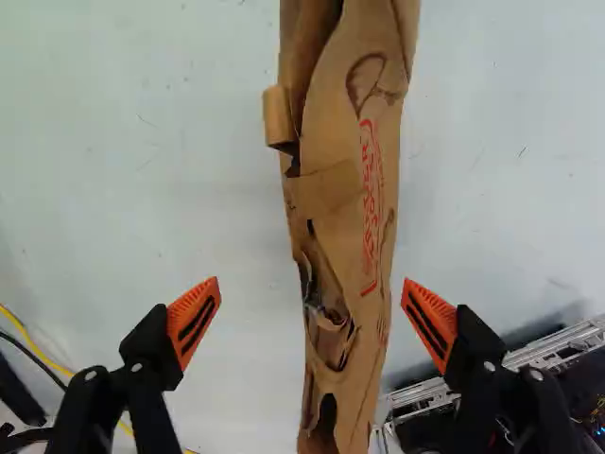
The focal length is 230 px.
### Checking: how far is pixel 272,204 from my camera right now (cm)? Leave out the unit.
41.4

### Between pixel 86,265 and pixel 468,132, which is nearer the lens?
pixel 468,132

### How far away does pixel 483,231 sit from the point where this was shot (cm)? Leave out the unit.
41.9

### If I'm looking through this camera, how far away is pixel 425,357 (cm)? Leave out the unit.
53.7

### Need depth of pixel 57,233 from the camera. Use cm. Leave out the unit.
45.3

### Pixel 508,333 — depth (cm)? Leave out the unit.
50.2

